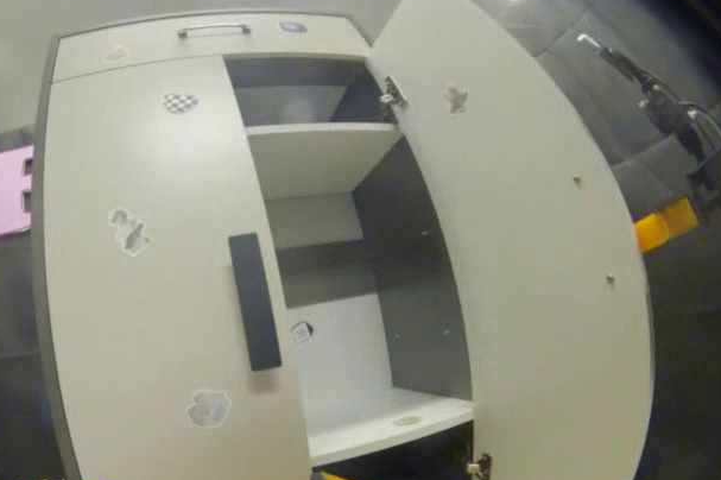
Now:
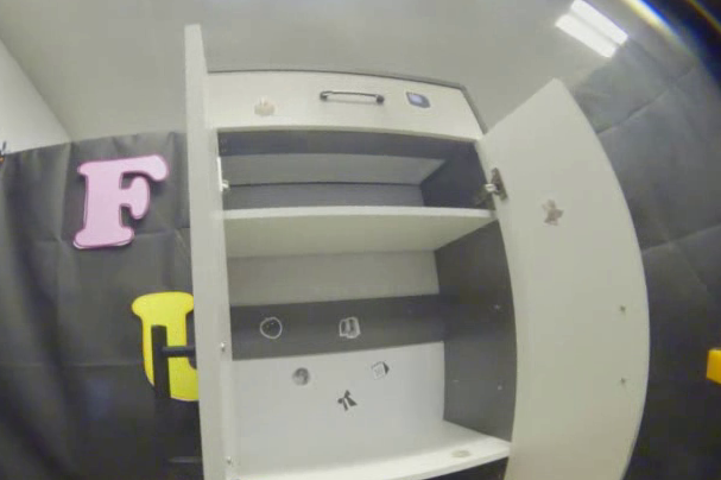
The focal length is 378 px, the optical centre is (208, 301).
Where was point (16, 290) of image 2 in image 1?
out of view
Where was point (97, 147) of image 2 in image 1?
[4, 140]
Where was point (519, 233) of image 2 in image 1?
[427, 136]
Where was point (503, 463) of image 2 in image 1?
[467, 430]
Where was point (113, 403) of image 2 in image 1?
[21, 396]
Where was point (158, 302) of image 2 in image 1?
hidden
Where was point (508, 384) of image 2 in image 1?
[455, 324]
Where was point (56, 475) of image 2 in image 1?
out of view
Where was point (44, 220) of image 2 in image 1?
out of view
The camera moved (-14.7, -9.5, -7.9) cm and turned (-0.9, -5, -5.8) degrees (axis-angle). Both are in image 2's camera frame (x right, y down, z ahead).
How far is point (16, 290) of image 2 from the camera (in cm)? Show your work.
Same point in image 1: out of view, so can't triangulate
Depth ≈ 98.6 cm
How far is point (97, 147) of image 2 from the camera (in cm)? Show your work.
Same point in image 1: (4, 140)
Lens distortion: too large to triangulate
Depth ≈ 112.8 cm
